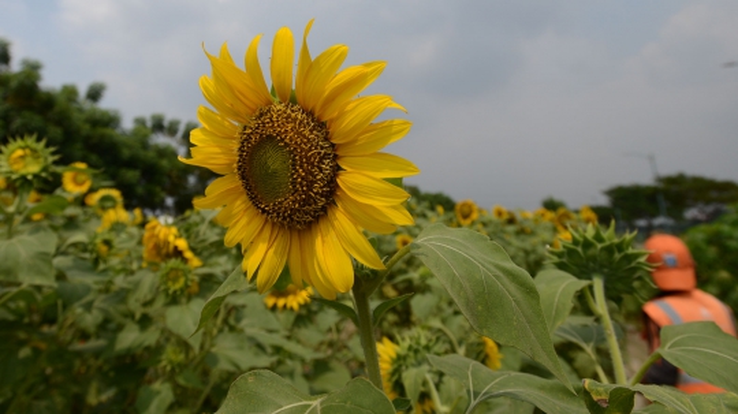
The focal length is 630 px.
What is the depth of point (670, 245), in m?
2.279
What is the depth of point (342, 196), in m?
1.042
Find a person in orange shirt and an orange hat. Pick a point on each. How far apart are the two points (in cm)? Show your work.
Person in orange shirt: at (678, 309), depth: about 210.6 cm
Orange hat: at (671, 263), depth: about 220.9 cm
Offset across the image: about 14.9 cm
Depth offset = 220.9 - 210.6 = 10.3 cm
Straight-line distance = sqrt(offset across the image^2 + depth offset^2) = sqrt(14.9^2 + 10.3^2) = 18.1 cm
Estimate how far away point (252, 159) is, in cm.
110.7
